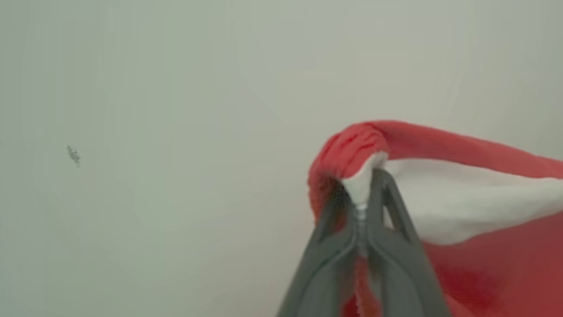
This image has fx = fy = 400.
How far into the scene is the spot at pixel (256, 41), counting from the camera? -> Its depth is about 275 millimeters.
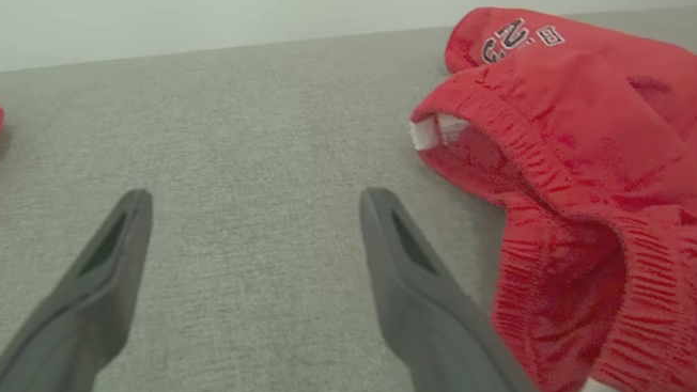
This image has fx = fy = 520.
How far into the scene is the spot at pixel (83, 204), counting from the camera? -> Its depth is about 258 millimeters.
